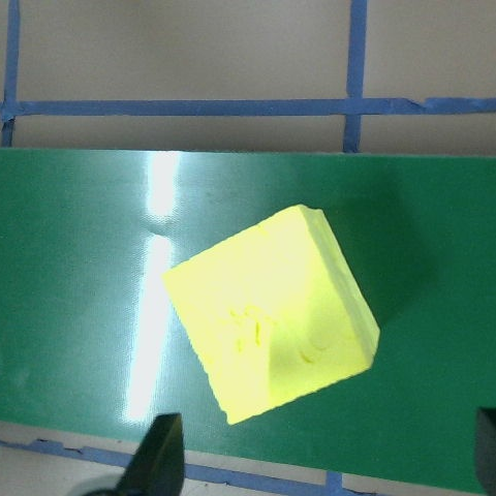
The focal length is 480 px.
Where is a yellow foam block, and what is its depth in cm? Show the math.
Location: (275, 315)
Edge pixels: (237, 234), (311, 392)
Apparent span = √((311 - 237)² + (392 - 234)²) = 174 px
Real span ≈ 6.0 cm
Depth = focal length × real span / apparent span = 480 × 6.0 / 174 = 16.6 cm
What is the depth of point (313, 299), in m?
0.163
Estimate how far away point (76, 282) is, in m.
0.250
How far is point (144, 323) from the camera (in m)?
0.242
